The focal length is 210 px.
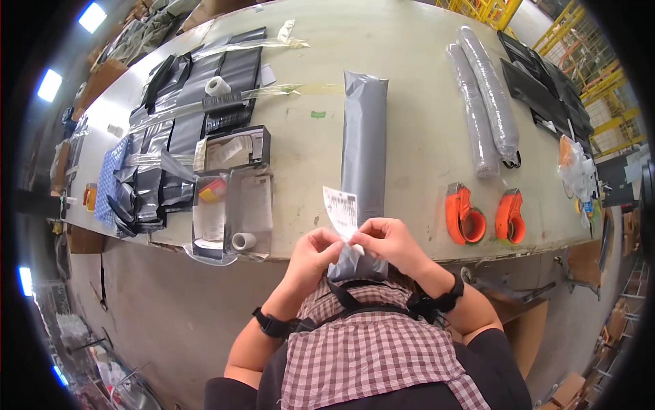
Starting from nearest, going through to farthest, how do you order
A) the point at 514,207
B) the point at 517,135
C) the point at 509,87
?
the point at 517,135, the point at 514,207, the point at 509,87

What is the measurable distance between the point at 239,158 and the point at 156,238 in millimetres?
441

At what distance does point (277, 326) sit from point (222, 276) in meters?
1.350

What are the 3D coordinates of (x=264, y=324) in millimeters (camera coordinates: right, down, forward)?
(-115, 181, 296)

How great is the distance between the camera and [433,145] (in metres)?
0.520

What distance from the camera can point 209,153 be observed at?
51.6cm

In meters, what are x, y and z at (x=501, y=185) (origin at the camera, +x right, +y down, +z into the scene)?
(0.518, -0.087, 0.502)

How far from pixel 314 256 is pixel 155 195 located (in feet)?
2.042

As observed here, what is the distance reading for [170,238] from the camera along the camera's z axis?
0.540 m

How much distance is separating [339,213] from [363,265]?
0.123 meters

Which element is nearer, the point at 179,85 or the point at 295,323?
the point at 295,323

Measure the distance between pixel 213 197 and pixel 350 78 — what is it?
0.486 meters

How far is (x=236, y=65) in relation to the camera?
0.547 metres

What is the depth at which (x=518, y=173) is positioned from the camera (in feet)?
1.683

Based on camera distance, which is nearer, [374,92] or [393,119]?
[374,92]

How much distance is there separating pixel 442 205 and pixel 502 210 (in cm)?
20.2

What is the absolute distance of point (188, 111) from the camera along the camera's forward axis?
528mm

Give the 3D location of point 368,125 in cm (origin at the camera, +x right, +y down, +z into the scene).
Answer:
(7.8, -20.5, 45.8)

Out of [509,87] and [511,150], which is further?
[509,87]

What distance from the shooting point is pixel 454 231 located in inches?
18.05

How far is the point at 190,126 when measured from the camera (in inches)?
20.81

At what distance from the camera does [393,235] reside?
31.2 centimetres

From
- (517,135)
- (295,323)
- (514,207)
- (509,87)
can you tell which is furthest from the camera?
(509,87)
